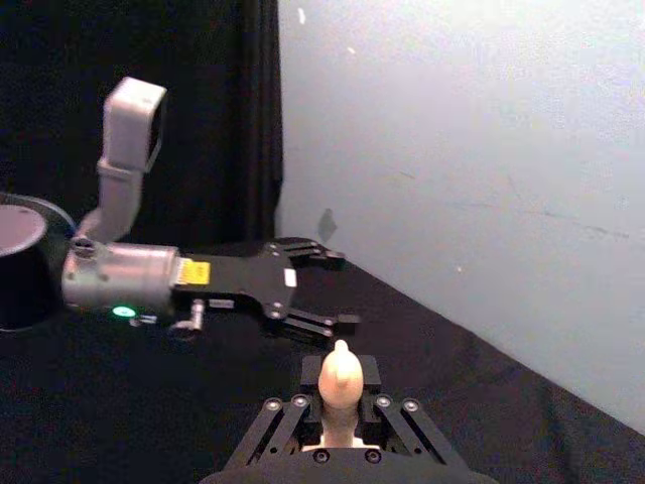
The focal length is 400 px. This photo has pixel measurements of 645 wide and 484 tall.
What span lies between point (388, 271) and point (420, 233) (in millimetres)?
103

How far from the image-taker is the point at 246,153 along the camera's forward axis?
36.32 inches

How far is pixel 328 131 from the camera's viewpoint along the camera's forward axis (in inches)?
30.37

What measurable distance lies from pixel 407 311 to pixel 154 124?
444 millimetres

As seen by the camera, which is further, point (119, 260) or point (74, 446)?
point (74, 446)

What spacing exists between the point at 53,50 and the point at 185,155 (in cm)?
29.9

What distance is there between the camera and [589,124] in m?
0.382

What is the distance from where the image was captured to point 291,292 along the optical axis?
32.1cm

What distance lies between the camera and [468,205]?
51.5 centimetres

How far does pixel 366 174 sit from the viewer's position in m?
0.686

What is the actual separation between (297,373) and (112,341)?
0.223 meters

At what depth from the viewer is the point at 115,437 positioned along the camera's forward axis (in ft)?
1.080

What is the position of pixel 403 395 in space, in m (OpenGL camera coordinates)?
(0.084, -0.155, -0.400)

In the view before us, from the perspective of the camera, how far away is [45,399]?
36.3cm

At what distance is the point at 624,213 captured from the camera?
36.6cm

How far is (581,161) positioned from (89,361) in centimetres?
55.0

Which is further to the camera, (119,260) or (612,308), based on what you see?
(612,308)

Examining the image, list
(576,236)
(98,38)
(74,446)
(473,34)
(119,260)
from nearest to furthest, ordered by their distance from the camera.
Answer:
(119,260)
(74,446)
(576,236)
(473,34)
(98,38)

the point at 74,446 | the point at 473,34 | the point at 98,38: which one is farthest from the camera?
the point at 98,38

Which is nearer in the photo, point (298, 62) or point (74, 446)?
point (74, 446)

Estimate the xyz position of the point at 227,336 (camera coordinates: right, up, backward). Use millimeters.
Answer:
(-114, -115, -486)

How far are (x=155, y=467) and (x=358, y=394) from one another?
0.247m

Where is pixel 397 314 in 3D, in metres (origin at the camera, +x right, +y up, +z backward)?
(0.110, -0.102, -0.563)
